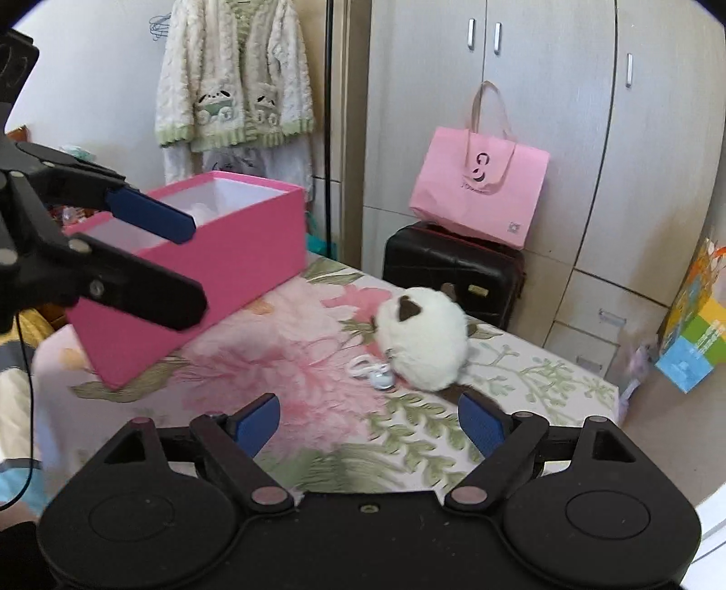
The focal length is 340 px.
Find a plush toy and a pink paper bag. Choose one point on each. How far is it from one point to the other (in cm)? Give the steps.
Plush toy: at (422, 330), depth ≈ 25.7 cm
Pink paper bag: at (477, 185), depth ≈ 75.4 cm
Difference in the image plane ≈ 41.1 cm
Depth difference = 75.4 - 25.7 = 49.7 cm
Total distance = √(difference in the image plane² + depth difference²) = √(41.1² + 49.7²) = 64.5 cm
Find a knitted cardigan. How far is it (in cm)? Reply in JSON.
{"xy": [235, 74], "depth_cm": 79.1}
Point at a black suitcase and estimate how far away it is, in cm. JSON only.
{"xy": [424, 254], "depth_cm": 82.4}
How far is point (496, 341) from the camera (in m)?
0.337
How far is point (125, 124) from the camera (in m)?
1.027
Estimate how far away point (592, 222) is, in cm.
73.6
